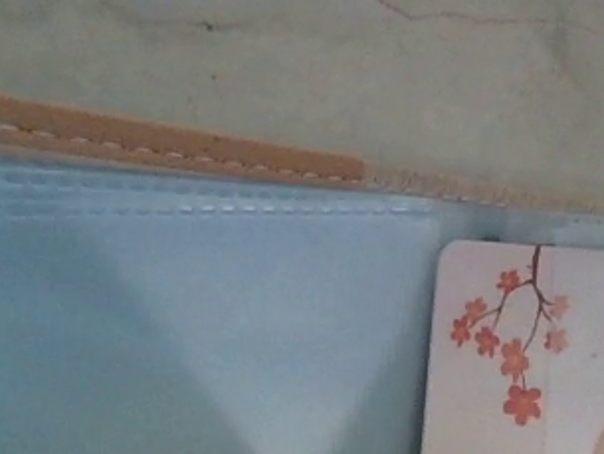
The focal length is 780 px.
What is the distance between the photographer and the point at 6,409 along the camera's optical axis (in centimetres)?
7.9

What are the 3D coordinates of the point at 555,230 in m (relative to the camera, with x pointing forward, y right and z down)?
(0.104, 0.035, 0.000)

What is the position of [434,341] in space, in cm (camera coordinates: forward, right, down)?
(9.7, 1.7, 1.5)

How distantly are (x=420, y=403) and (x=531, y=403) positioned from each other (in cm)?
1.6

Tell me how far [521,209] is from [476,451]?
0.110ft

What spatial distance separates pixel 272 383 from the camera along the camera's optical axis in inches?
3.49

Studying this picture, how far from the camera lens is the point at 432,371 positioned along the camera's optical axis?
97mm

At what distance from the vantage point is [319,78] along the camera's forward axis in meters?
0.10

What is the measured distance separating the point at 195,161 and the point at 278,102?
1.2 cm

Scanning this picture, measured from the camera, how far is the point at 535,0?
0.346ft

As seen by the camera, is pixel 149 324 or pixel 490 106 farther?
pixel 490 106

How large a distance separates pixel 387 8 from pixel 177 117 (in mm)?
29

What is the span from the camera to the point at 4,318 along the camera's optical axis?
0.259 feet

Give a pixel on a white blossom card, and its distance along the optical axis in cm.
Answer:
[589, 411], 10.5 cm

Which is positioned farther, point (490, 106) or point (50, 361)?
point (490, 106)

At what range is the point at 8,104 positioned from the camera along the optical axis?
0.273 ft

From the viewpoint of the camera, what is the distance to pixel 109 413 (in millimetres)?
82
